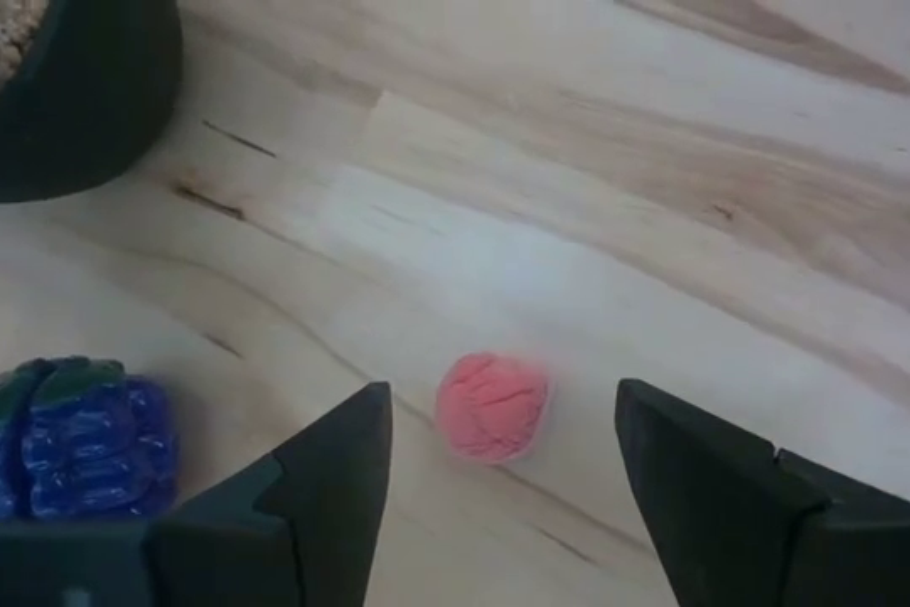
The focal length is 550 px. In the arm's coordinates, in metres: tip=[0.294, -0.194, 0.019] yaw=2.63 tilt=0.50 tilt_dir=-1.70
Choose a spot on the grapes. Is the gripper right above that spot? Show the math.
Grapes: pixel (58, 440)
Where the gripper would land: (515, 395)
Error right in the image: about -0.098 m
Error up in the image: about -0.010 m
Image right, in the arm's axes = (cos(yaw), sin(yaw)) = (cos(2.63), sin(2.63)) = (-0.872, 0.490)
Image up, in the arm's axes = (-sin(yaw), cos(yaw)) = (-0.490, -0.872)
Move = error right * image right + error up * image up = -0.098 * (-0.872, 0.490) + (-0.010) * (-0.490, -0.872) = (0.090, -0.039) m
New position = tip + move = (0.294, -0.194) + (0.090, -0.039) = (0.384, -0.233) m
Length of the move = sqrt(0.090^2 + (-0.039)^2) = 0.098 m
Lined up (within 0.02 m)? 0.098 >= 0.02, so no
